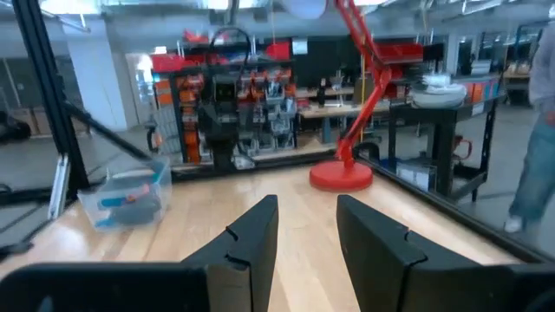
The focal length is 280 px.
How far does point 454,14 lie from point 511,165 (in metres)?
3.389

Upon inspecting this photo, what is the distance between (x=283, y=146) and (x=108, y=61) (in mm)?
4122

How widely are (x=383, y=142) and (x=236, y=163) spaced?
356.0 cm

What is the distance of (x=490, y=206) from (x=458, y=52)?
13.168 ft

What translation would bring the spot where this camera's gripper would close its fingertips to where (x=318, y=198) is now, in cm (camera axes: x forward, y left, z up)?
(47.2, -7.1, -6.7)

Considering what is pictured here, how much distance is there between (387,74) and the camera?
67.7 centimetres

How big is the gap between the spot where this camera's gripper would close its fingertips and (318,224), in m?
0.388

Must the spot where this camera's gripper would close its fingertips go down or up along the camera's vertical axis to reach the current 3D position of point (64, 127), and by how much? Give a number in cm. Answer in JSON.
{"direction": "up", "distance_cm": 8.7}

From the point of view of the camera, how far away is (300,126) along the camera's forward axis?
115.55 inches

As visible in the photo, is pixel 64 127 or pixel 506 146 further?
pixel 506 146

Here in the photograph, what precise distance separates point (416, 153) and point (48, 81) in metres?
3.480

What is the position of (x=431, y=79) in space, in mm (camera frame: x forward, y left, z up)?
(2043, -1116, 574)

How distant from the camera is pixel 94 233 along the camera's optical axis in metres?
0.512

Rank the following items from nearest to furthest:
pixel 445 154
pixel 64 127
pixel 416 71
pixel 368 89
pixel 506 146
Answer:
1. pixel 64 127
2. pixel 445 154
3. pixel 368 89
4. pixel 506 146
5. pixel 416 71

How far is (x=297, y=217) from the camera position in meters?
0.510

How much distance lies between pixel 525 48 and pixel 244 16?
4.970 meters

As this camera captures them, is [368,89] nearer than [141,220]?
No

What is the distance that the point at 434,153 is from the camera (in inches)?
90.01

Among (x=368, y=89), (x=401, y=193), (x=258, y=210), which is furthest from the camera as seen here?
(x=368, y=89)

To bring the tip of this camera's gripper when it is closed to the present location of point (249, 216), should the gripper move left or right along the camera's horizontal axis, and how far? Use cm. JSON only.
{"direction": "left", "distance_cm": 1.9}

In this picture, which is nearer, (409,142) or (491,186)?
(491,186)

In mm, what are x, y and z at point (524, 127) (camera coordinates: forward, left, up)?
(4250, -3751, 456)

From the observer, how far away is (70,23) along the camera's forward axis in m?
4.612

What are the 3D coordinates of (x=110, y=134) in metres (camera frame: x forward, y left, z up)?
(0.676, 0.409, 0.055)

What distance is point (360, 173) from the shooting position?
0.630m

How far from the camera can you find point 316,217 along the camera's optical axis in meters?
0.505

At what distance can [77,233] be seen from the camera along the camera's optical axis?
516 millimetres
